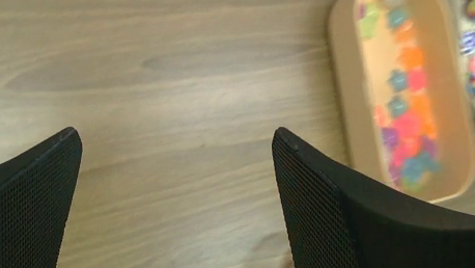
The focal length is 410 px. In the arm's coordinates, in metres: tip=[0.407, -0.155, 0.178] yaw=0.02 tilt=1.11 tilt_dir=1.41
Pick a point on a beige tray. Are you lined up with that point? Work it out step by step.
Beige tray: at (456, 141)
Spot straight below the gripper: (112, 154)
Gap right in the picture: about 0.294 m
Gap up in the picture: about 0.011 m
Picture right, in the arm's axes = (cos(yaw), sin(yaw)) = (cos(0.02), sin(0.02)) = (1.000, 0.020)
Picture up, in the arm's axes = (-sin(yaw), cos(yaw)) = (-0.020, 1.000)
Move = gap right * picture right + gap up * picture up = 0.294 * (1.000, 0.020) + 0.011 * (-0.020, 1.000) = (0.294, 0.017) m
Target = tip + move = (0.407, -0.155) + (0.294, 0.017) = (0.701, -0.138) m
Length of the move = sqrt(0.294^2 + 0.017^2) = 0.294 m
Lined up (within 0.02 m)? 0.294 >= 0.02, so no
